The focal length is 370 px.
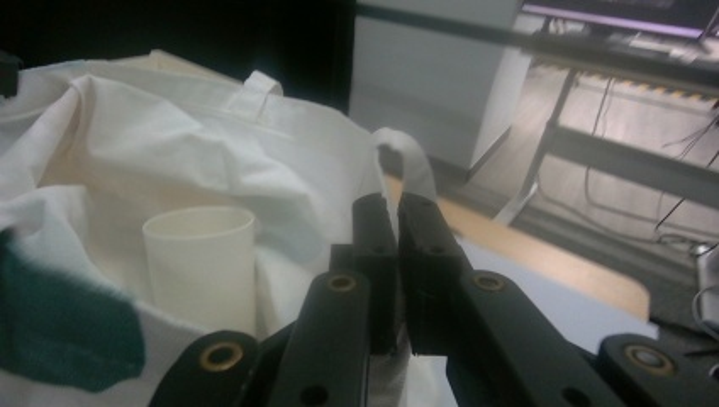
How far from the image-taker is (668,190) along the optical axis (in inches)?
58.23

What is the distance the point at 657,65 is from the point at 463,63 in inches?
33.71

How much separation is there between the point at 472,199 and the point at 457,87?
0.534 meters

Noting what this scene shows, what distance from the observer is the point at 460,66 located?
1673 millimetres

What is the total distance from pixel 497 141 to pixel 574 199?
0.565 m

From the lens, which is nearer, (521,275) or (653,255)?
(521,275)

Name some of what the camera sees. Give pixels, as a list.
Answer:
- tote bag (194,144)

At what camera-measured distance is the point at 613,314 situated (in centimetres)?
40.7

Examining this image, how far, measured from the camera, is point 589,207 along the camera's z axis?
5.977 ft

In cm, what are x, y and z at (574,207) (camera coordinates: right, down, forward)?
(106.1, 2.4, 180.9)

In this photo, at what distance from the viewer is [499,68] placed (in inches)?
63.35

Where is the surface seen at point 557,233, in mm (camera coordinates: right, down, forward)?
(881, 134, 1630)

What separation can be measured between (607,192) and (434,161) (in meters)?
0.942

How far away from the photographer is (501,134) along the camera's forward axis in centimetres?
226.6

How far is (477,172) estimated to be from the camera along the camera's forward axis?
1.997 metres

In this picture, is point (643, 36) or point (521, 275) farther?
point (643, 36)

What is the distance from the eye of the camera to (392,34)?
5.827 feet

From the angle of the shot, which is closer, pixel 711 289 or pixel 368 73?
pixel 711 289
